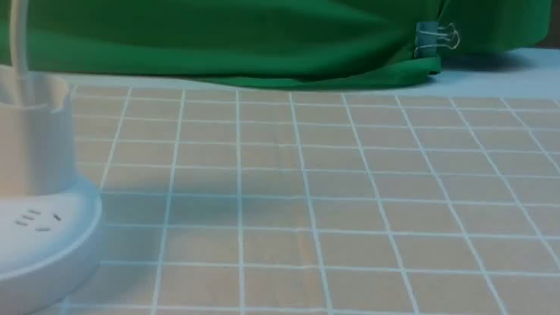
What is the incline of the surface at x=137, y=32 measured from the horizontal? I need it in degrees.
89°
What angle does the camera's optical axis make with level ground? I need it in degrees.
28°
